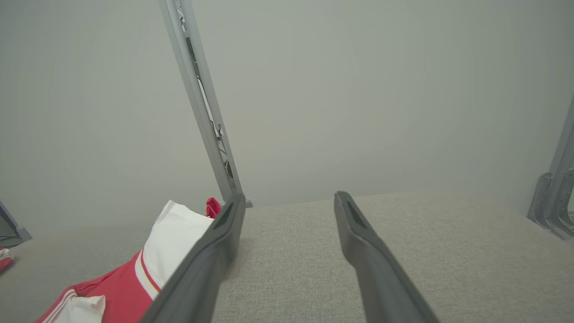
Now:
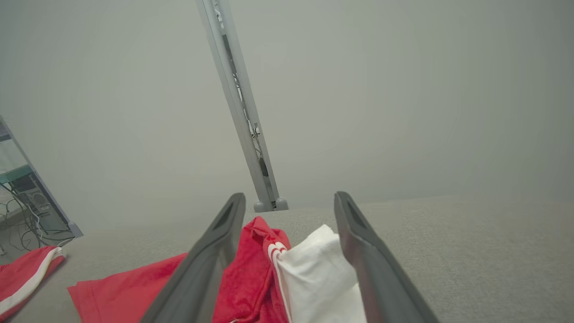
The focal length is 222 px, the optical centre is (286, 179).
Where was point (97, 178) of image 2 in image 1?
[49, 179]
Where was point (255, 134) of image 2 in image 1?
[220, 136]
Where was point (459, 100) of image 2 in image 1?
[403, 109]
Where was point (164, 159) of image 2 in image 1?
[124, 159]
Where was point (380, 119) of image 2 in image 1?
[336, 124]
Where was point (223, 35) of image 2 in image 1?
[186, 37]
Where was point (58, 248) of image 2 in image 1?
[5, 250]
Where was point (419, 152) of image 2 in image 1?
[371, 155]
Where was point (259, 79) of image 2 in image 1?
[223, 82]
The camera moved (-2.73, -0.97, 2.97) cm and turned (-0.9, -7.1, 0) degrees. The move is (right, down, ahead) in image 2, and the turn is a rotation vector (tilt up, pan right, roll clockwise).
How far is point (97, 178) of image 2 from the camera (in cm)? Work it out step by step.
Same point in image 1: (49, 179)
Lens distortion: too large to triangulate
Estimated depth ~ 84.7 cm
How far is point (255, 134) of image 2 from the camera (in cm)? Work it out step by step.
Same point in image 1: (220, 136)
Lens distortion: small
Without the rotation = (220, 136) rotated by (0.9, 7.1, 0) degrees = (249, 134)
Disparity in x = 249 - 255 = -6 px, too small to triangulate
Estimated depth ~ 66.6 cm
